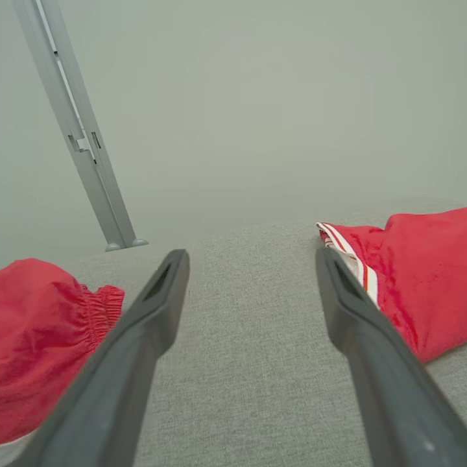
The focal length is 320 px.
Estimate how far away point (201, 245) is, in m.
0.432
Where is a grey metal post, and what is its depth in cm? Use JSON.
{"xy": [57, 82], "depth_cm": 62.6}
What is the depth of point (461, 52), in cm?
65.6
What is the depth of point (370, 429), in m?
0.066
